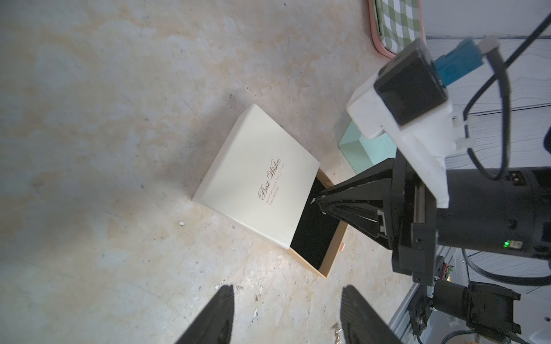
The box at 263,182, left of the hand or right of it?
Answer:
left
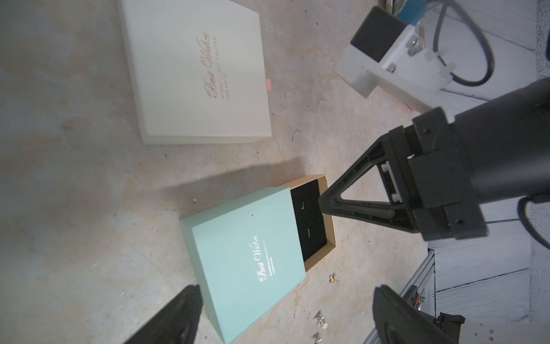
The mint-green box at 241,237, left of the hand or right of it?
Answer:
left
